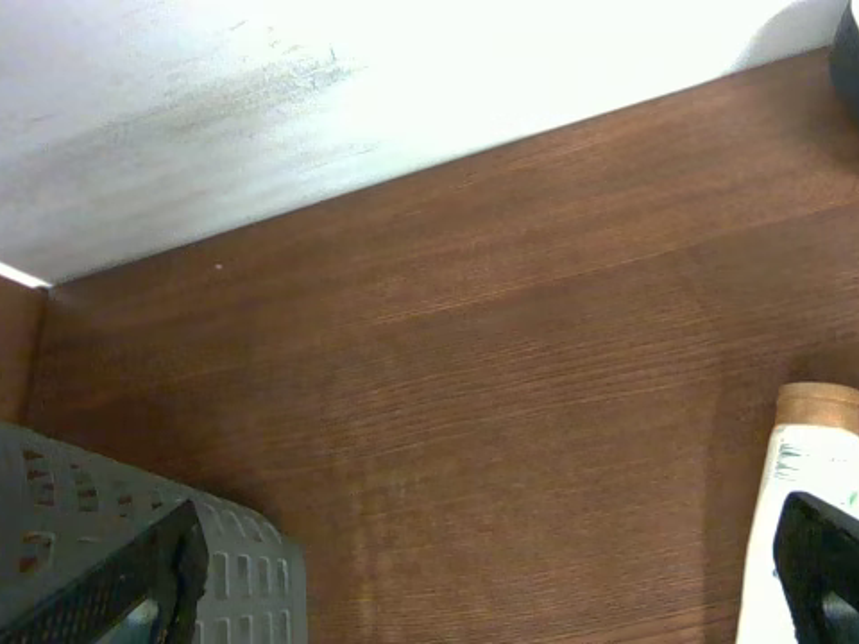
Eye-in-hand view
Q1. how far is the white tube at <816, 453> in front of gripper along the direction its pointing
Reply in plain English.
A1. To be level with the white tube at <816, 453>, the gripper must still advance 19.5 centimeters.

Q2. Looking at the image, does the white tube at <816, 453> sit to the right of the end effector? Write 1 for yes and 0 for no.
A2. 1

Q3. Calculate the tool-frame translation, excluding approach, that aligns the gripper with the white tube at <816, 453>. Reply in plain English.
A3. To center the white tube at <816, 453> on the tool axis, the gripper moves 18.6 centimeters right and 14.1 centimeters down.

